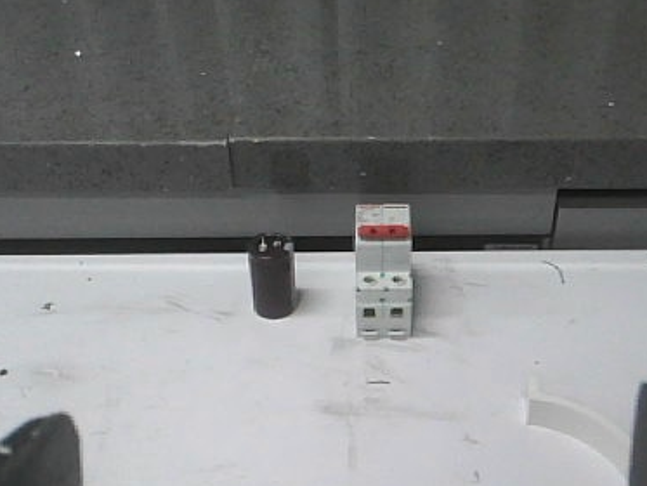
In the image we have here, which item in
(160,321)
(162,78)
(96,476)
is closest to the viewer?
(96,476)

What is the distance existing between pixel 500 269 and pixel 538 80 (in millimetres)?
146

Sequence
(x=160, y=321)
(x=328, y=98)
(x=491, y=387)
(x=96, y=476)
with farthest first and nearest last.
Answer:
(x=328, y=98)
(x=160, y=321)
(x=491, y=387)
(x=96, y=476)

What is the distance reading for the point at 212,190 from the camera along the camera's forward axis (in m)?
0.596

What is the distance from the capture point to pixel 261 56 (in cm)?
68.4

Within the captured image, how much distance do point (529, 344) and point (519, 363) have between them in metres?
0.019

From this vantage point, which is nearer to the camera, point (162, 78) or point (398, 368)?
point (398, 368)

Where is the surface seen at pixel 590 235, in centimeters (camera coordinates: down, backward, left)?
(-0.6, -61.3, -19.3)

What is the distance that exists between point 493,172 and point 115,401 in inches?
11.20

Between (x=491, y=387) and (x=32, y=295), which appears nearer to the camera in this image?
(x=491, y=387)

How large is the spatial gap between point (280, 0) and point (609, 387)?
468 millimetres

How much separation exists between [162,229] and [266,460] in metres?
0.223

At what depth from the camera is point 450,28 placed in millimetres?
716

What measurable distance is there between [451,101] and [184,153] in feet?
0.629

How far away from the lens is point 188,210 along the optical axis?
0.618 m

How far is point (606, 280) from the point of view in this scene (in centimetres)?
58.5

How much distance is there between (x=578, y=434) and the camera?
470 millimetres

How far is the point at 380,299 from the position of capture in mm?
526

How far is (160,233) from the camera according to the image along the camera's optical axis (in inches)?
24.91

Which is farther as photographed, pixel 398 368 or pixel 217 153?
pixel 217 153

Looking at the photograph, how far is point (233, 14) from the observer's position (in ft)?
2.500

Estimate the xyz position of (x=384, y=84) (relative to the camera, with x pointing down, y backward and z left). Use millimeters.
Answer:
(-118, -633, -45)

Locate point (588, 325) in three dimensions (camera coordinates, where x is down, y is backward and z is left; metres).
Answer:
(0.053, -0.548, -0.171)
